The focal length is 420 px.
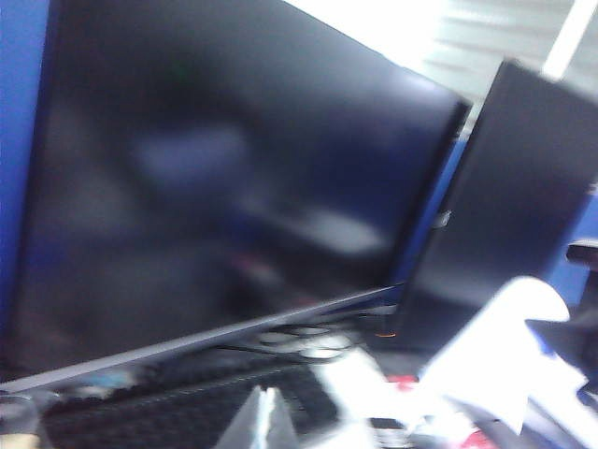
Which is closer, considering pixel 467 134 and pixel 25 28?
pixel 25 28

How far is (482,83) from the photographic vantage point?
1097 millimetres

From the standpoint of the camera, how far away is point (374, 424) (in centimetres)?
65.4

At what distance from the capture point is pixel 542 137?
0.692 m

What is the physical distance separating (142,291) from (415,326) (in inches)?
21.93

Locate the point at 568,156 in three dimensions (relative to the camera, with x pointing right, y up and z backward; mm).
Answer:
(451, 119, -735)

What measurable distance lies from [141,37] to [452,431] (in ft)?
2.044

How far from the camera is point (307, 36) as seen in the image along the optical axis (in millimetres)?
413

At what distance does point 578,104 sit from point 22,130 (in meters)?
0.758

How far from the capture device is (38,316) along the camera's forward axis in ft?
1.130

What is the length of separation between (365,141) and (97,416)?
0.446 metres

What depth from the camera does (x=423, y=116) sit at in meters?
0.616

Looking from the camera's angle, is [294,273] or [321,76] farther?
[294,273]

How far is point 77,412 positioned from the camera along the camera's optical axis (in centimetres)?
45.8

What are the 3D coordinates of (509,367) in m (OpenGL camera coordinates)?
(0.182, -0.127, -0.383)

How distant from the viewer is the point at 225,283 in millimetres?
481

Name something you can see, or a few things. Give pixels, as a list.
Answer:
- tissue [500,351]

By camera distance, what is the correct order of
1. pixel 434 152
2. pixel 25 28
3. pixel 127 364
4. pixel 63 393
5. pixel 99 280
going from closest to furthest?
1. pixel 25 28
2. pixel 99 280
3. pixel 127 364
4. pixel 63 393
5. pixel 434 152
